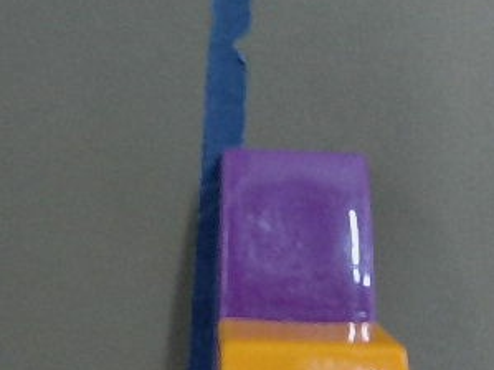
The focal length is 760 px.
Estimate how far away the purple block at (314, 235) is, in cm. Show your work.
Real size ≈ 3.3 cm
Edge pixels: (220, 235), (370, 235)
Apparent size = 370 - 220 = 150 px
Depth = focal length · real size / apparent size = 760 · 3.3 / 150 = 16.7 cm
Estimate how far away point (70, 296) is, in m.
0.18
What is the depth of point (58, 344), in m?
0.18
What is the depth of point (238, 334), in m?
0.14
